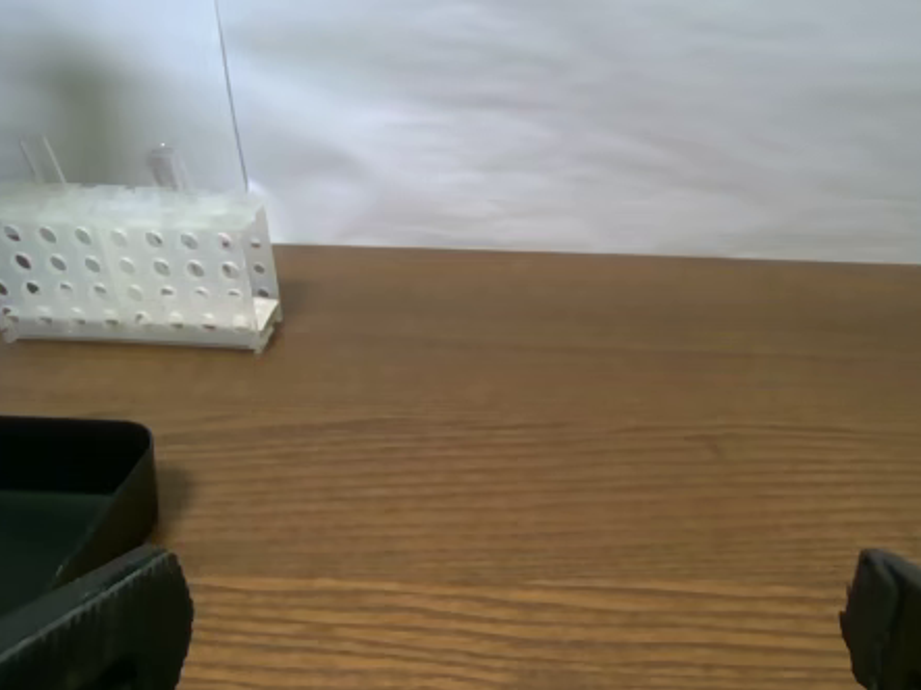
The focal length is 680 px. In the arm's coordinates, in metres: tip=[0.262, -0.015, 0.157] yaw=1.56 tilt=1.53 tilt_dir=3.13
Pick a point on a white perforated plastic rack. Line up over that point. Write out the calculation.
White perforated plastic rack: pixel (109, 262)
Going straight down, the gripper lands: below the picture
Offset right in the picture ≈ -0.262 m
Offset up in the picture ≈ 0.331 m
Picture right, in the arm's axes = (cos(yaw), sin(yaw)) = (cos(1.56), sin(1.56)) = (0.011, 1.000)
Picture up, in the arm's axes = (-sin(yaw), cos(yaw)) = (-1.000, 0.011)
Move = offset right * picture right + offset up * picture up = -0.262 * (0.011, 1.000) + 0.331 * (-1.000, 0.011) = (-0.334, -0.258) m
Goal = tip + move = (0.262, -0.015) + (-0.334, -0.258) = (-0.072, -0.273) m
Length of the move = sqrt((-0.334)^2 + (-0.258)^2) = 0.422 m
Already lined up (within 0.02 m)? 0.422 >= 0.02, so no
